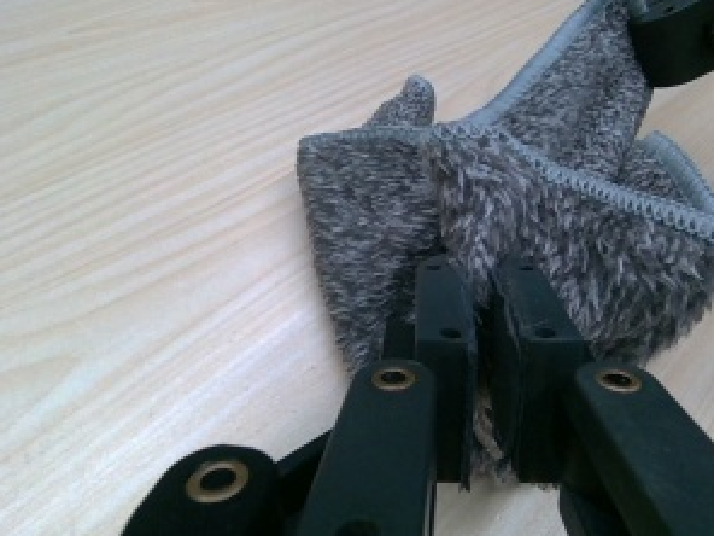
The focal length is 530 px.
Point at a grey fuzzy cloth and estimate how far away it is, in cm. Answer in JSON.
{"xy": [529, 182], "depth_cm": 10.9}
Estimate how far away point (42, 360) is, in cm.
16.6
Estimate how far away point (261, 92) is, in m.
0.270
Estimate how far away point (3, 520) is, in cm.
13.8
